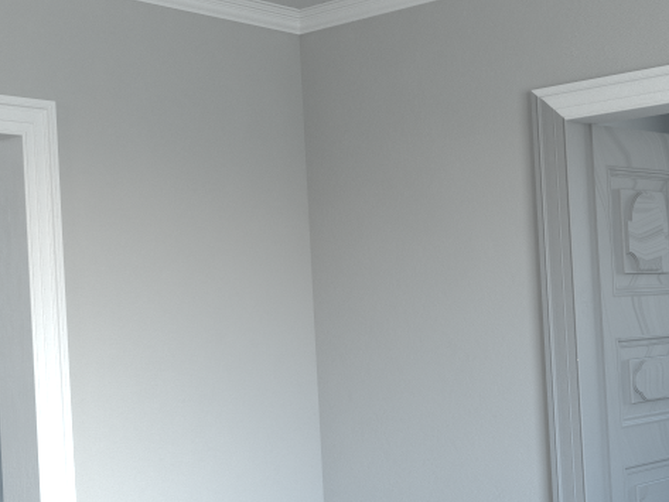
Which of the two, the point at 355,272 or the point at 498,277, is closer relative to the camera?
the point at 498,277

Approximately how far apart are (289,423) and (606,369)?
143cm

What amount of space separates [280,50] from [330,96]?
0.31m

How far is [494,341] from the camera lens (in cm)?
506

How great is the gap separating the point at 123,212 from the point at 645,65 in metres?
2.05

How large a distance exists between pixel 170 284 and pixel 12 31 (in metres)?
1.16

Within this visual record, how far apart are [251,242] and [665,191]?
178 cm

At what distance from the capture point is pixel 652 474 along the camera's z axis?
5130 mm

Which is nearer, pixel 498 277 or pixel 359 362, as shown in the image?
pixel 498 277

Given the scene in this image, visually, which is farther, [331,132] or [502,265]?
[331,132]

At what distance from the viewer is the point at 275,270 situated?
552 centimetres

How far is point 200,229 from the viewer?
5.19 meters

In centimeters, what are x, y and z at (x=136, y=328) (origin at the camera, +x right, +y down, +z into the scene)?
(-77, 30, 489)

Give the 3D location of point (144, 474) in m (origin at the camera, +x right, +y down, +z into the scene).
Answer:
(-0.74, 0.87, 4.86)

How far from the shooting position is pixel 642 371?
508 cm

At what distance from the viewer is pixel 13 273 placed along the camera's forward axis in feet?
15.0

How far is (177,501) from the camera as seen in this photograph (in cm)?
497

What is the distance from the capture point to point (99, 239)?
4.78 meters

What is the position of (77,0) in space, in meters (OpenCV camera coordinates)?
(-0.97, -0.94, 4.80)

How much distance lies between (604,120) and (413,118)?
833mm

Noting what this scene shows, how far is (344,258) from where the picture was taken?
220 inches
